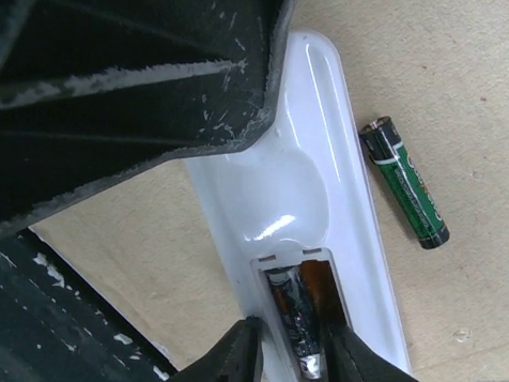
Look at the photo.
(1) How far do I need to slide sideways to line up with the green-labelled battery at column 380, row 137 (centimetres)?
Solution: Right by 2.5cm
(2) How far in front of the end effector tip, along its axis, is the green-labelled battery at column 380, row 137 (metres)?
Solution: 0.026m
